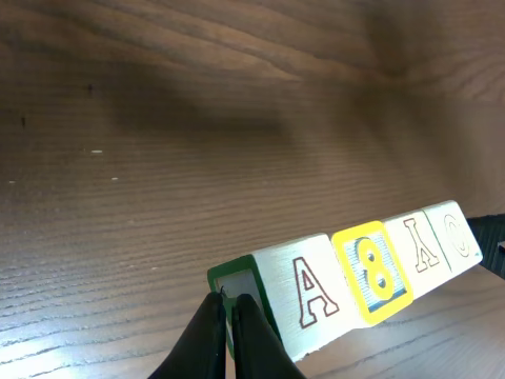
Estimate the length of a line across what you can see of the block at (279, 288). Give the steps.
Physical span ≈ 2.9 cm
Endpoints: (264, 249), (306, 353)
Span in pixels = √((306 − 264)² + (353 − 249)²) = 112 px
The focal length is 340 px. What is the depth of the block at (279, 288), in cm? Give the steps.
Distance from the camera = focal length × physical span ÷ span in pixels = 340 × 2.9 ÷ 112 = 8.8 cm
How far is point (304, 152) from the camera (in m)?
0.273
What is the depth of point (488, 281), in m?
0.441
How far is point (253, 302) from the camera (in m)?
0.085
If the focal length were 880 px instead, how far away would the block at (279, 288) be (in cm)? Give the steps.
Distance from the camera = focal length × physical span ÷ span in pixels = 880 × 2.9 ÷ 112 = 22.8 cm
